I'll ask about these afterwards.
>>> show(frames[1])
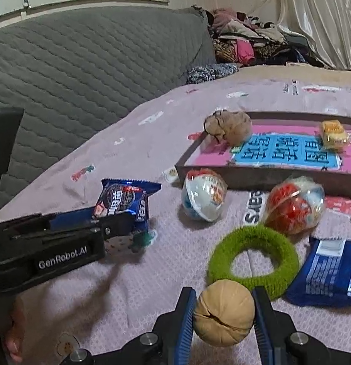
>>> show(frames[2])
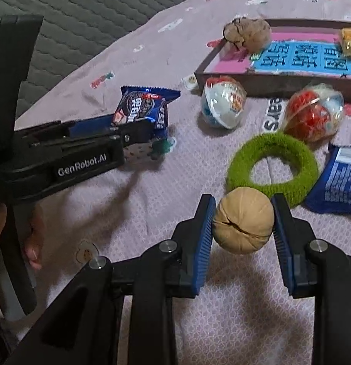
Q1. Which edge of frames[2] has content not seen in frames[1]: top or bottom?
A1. Bottom.

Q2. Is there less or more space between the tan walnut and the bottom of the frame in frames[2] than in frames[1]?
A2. More.

